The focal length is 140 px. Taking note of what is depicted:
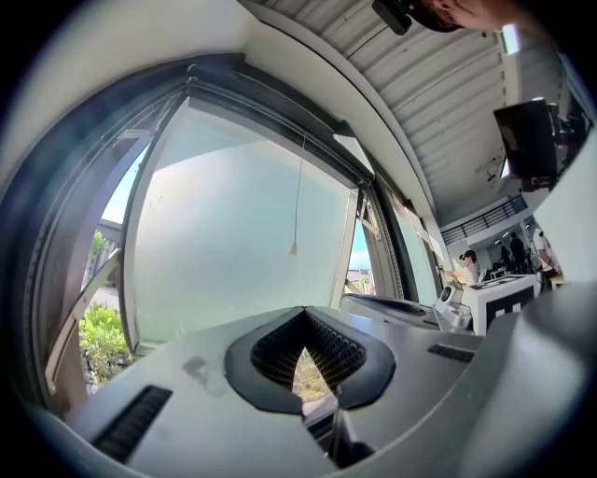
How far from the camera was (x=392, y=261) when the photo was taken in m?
0.468

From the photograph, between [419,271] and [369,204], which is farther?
[419,271]

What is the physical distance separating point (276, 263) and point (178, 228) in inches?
12.26

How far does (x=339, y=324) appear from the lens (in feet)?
0.246

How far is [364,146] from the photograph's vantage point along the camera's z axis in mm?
1138

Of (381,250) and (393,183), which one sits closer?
(381,250)

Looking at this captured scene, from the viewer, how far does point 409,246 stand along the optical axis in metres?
1.095

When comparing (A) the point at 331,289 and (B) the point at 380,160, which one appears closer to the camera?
(A) the point at 331,289

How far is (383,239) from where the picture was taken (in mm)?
514

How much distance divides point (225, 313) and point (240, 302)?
0.058 m

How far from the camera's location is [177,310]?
29.1cm

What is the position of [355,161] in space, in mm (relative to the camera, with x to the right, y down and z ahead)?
(237, -331, 544)

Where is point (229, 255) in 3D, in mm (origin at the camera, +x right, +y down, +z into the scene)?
(-208, 49, 380)

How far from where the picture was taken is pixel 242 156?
0.387 m

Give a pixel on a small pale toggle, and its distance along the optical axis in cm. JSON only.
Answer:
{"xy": [293, 249], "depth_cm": 50.5}

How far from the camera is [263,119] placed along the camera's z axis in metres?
0.344

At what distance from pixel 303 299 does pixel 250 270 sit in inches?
9.91

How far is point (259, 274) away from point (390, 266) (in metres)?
0.465
